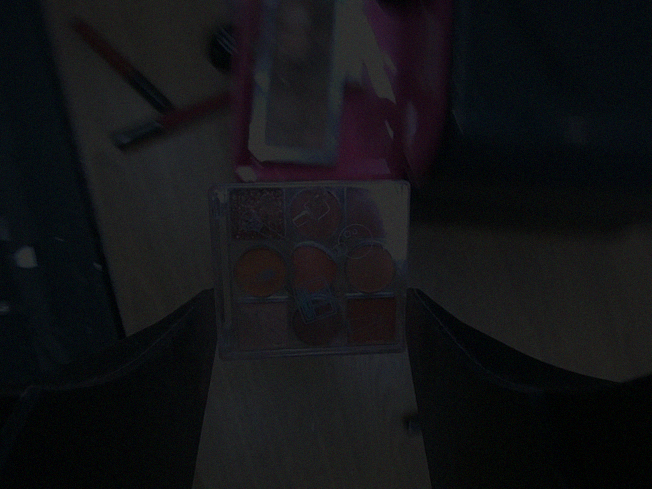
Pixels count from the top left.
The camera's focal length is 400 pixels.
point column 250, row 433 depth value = 31.6 centimeters
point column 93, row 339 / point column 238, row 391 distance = 12.2 centimeters
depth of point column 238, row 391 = 31.8 centimeters
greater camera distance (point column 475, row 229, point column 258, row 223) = Point column 475, row 229
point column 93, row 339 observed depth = 31.4 centimeters
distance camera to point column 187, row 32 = 33.3 centimeters
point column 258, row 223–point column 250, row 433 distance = 23.5 centimeters
